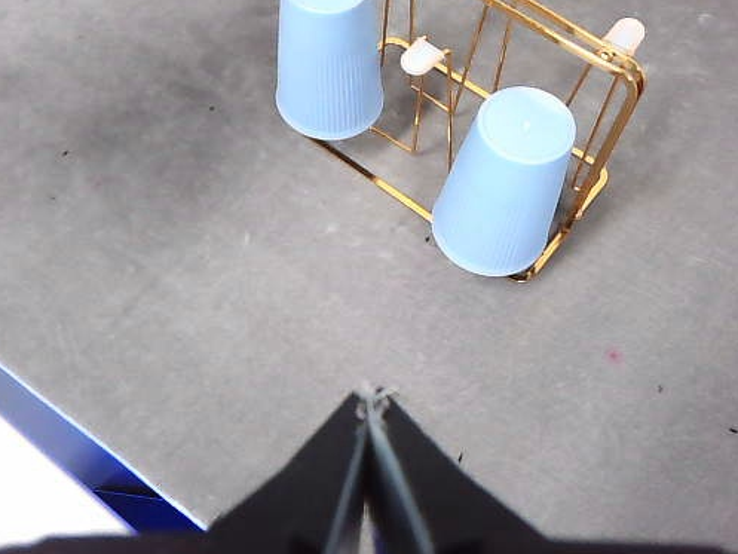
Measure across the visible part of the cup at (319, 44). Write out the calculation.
Physical span ≈ 6.4 cm
Edge pixels: (278, 44), (376, 44)
Apparent span = 376 - 278 = 98 px
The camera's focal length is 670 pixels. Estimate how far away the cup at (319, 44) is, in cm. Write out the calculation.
Depth = focal length * physical span / apparent span = 670 * 6.4 / 98 = 43.8 cm
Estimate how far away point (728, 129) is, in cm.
54.9
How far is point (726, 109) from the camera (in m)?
0.558
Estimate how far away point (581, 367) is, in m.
0.468
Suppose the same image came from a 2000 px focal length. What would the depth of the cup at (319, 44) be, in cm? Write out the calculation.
Depth = focal length * physical span / apparent span = 2000 * 6.4 / 98 = 130.6 cm
